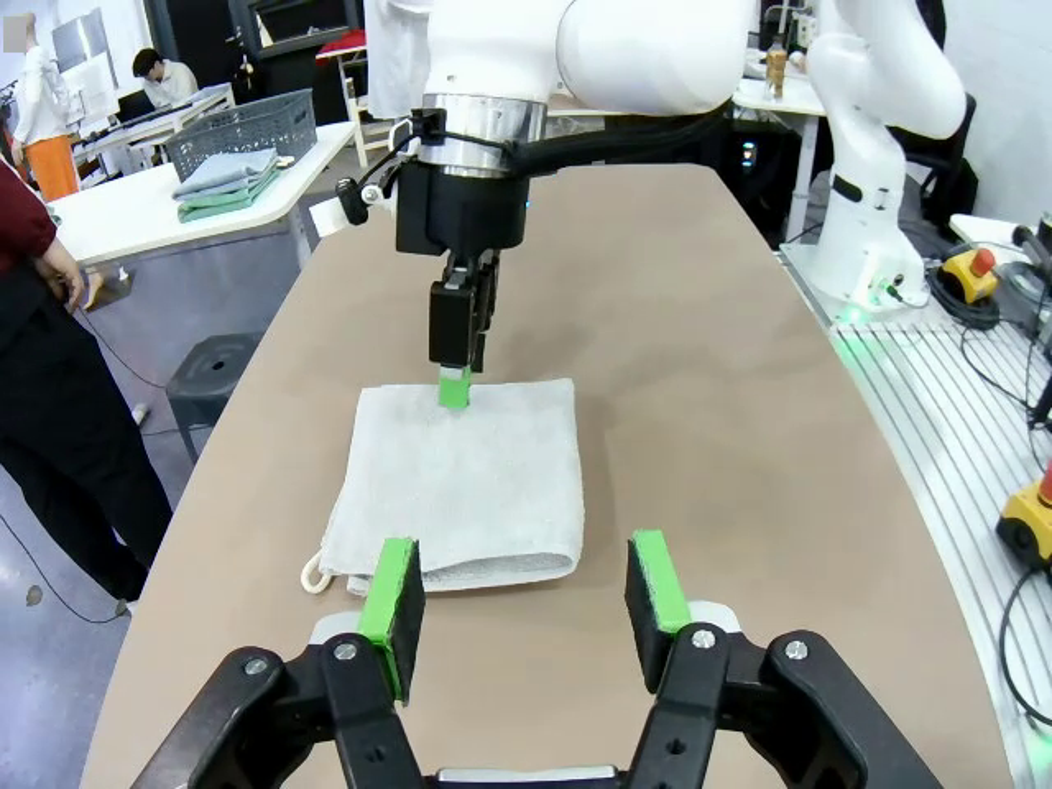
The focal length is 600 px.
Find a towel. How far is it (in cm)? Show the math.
Pixel: (480, 480)
Opposite edges: (341, 491), (580, 482)
Apparent size = √((580 − 341)² + (491 − 482)²) = 239 px
Physical size ≈ 18.2 cm
Depth = focal length × physical size / apparent size = 600 × 18.2 / 239 = 45.7 cm
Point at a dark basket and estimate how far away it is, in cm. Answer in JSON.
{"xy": [280, 122], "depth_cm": 105.9}
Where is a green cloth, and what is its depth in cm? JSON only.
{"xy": [206, 206], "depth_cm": 95.3}
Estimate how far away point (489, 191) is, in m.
0.378
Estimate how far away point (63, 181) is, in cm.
178.7
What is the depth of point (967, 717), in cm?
25.8
